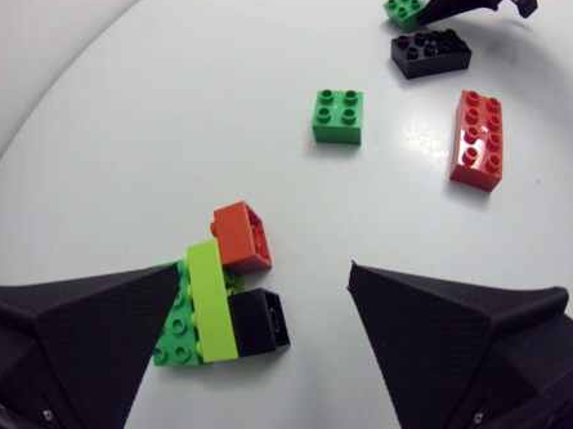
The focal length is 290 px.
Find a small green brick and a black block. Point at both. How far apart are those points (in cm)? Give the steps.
Small green brick: pixel (336, 115), depth ≈ 17.6 cm
Black block: pixel (432, 52), depth ≈ 17.3 cm
Gap in the image plane ≈ 9.8 cm
Depth gap = 17.6 - 17.3 = 0.3 cm
Distance = √(gap in the image plane² + depth gap²) = √(9.8² + 0.3²) = 9.8 cm
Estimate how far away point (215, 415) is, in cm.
13.8
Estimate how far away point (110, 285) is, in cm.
6.9
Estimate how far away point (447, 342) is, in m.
0.050
